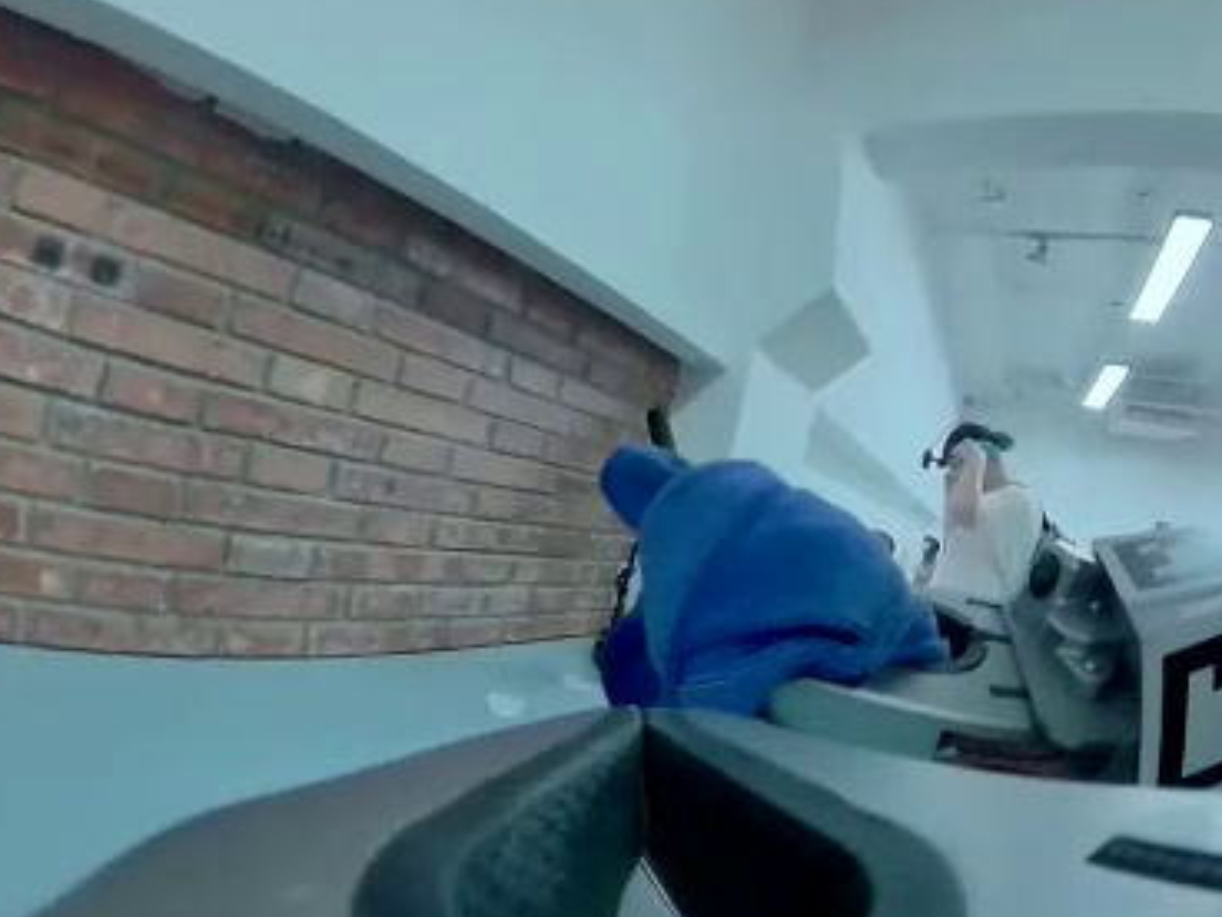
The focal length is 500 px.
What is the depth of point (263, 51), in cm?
35.5
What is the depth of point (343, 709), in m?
0.526
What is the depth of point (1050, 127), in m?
0.858
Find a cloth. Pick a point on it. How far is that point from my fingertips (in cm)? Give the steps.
Where the fingertips would meet: pixel (680, 687), depth ≈ 11.0 cm
Cloth: pixel (765, 586), depth ≈ 14.7 cm
Ahead = object depth - fingertip depth = 14.7 - 11.0 = 3.7 cm
Right of the fingertips ≈ 2.8 cm
Down from the fingertips ≈ -1.4 cm
Straight-line distance = √(ahead² + right² + down²) = √(3.7² + 2.8² + (-1.4)²) = 4.8 cm
